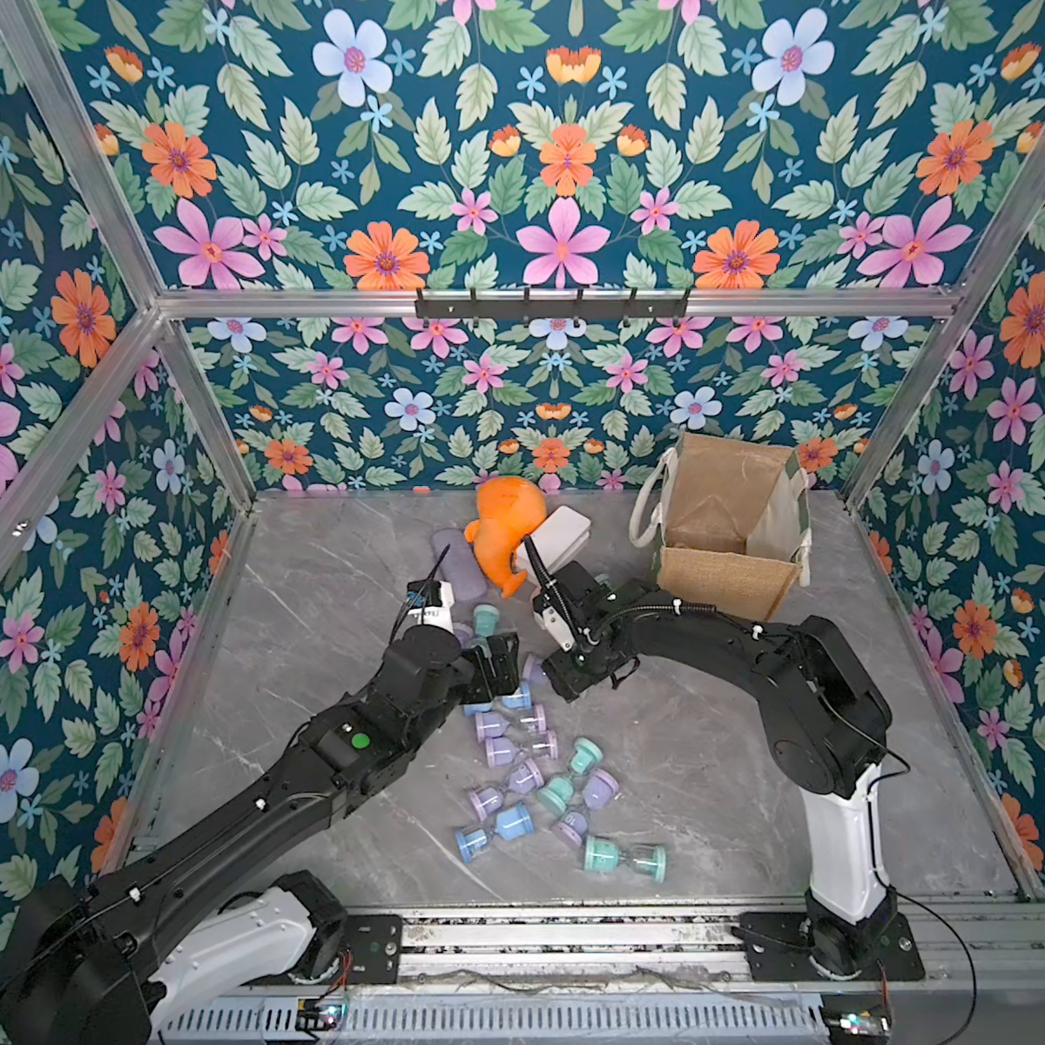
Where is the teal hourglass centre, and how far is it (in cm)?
(587, 753), 88.3 cm
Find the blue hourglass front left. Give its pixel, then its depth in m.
(468, 841), 0.800 m
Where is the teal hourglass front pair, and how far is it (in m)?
(599, 853), 0.789 m
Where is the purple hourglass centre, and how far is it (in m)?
(486, 800), 0.834 m
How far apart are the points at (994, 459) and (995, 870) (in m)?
0.553
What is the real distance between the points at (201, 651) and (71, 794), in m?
0.301
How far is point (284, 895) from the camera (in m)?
0.650
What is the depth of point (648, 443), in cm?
118.2
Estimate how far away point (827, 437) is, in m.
1.169
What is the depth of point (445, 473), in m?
1.235
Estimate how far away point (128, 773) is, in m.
0.921
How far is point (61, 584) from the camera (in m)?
0.797
